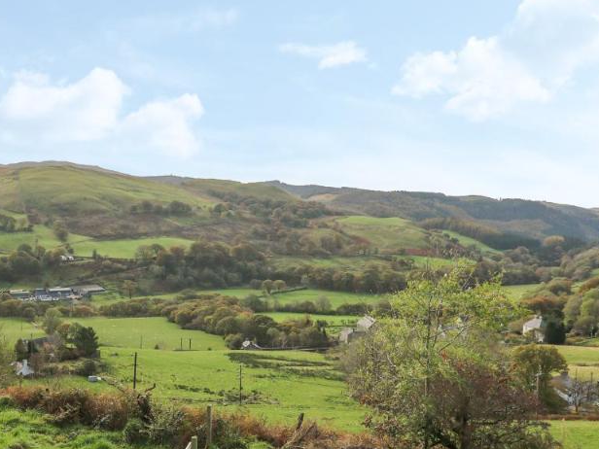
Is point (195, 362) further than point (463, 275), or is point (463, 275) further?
point (195, 362)

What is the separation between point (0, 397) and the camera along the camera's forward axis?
16.9 meters

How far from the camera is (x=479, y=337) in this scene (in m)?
18.0

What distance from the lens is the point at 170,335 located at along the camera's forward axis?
7640 centimetres

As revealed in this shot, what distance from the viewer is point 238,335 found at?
74.8 m

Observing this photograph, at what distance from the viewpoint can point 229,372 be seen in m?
51.0

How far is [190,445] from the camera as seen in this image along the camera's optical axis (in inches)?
452

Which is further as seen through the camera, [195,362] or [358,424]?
[195,362]

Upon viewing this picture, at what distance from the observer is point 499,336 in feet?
62.7

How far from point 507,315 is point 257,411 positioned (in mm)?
19549

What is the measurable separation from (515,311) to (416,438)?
5.37 meters

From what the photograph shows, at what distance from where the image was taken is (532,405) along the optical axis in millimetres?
15490

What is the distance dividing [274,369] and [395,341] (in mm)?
40295

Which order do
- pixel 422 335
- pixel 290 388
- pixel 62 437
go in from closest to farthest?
pixel 62 437, pixel 422 335, pixel 290 388

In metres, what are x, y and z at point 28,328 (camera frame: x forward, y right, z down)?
(66.58, -31.29, 12.21)

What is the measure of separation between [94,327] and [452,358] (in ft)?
215

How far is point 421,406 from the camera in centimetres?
1570

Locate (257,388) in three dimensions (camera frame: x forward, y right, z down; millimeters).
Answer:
(46019, -3366, 12540)

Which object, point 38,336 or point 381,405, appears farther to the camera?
point 38,336

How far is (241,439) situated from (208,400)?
22.5 metres

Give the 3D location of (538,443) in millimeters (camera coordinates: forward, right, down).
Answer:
(15739, 5716, 5400)

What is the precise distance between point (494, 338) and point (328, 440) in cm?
590

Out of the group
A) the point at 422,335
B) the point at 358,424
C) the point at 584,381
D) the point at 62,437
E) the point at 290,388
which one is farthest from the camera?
the point at 584,381
